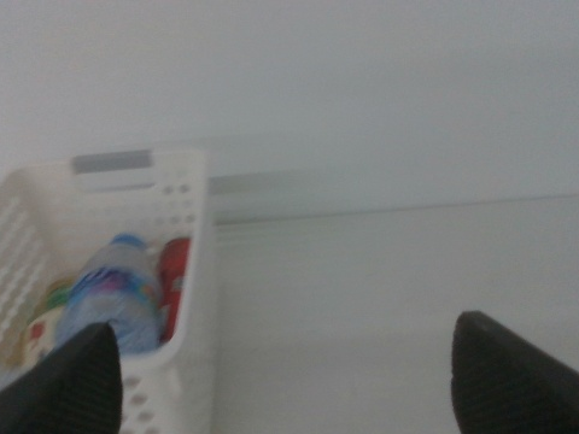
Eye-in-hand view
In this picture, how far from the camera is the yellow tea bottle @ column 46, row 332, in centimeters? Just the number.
42.6
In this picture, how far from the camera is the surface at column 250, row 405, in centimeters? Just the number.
42.4
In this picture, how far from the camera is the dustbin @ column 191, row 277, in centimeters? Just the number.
31.5
